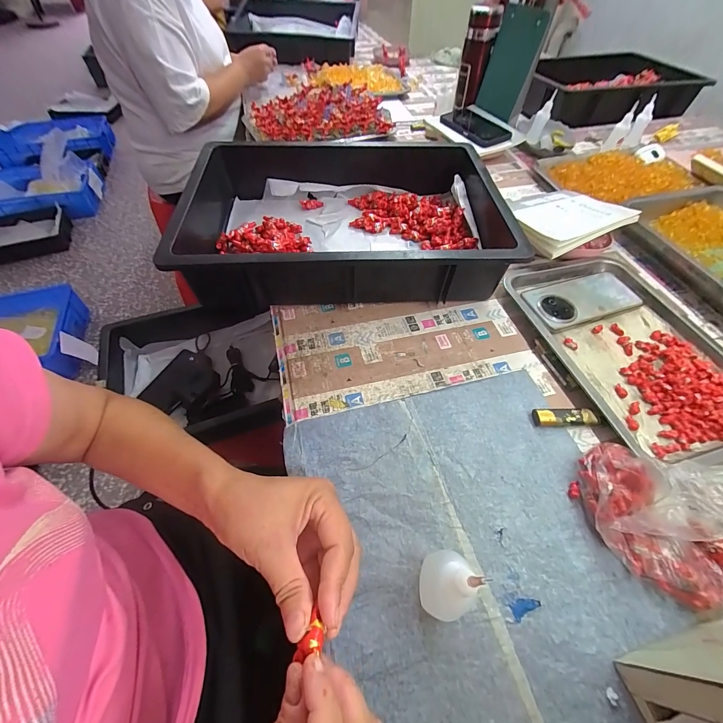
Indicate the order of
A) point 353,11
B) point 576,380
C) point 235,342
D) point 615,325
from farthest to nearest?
point 353,11 > point 235,342 > point 615,325 > point 576,380

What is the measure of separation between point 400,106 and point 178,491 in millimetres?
1165

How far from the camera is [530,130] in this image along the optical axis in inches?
29.94

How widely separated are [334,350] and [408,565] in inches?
9.80

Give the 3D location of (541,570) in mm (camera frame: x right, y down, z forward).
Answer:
(157, 183, 288)

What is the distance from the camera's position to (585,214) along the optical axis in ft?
1.760

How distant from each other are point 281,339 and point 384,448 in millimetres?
199

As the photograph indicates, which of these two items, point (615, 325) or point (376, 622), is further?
point (615, 325)

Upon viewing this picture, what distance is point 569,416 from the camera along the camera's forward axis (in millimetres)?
364

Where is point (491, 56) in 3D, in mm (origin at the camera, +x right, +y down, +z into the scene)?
(286, -672, 726)

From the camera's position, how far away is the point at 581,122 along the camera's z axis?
0.848m

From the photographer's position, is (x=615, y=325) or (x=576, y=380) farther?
(x=615, y=325)

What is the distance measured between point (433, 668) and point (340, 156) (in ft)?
2.237

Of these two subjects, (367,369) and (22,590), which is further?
(367,369)

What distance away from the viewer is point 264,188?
58.7 centimetres

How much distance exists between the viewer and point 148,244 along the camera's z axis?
1724 millimetres

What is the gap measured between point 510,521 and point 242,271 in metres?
0.388

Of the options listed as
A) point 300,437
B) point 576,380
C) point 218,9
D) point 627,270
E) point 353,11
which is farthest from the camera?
point 218,9

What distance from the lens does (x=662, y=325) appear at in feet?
1.482

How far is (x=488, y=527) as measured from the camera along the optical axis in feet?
1.008

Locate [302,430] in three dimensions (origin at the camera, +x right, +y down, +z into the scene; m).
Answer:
(-0.064, 0.075, 0.358)

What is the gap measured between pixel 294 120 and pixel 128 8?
0.450 metres

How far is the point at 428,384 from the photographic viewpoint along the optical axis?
1.305ft
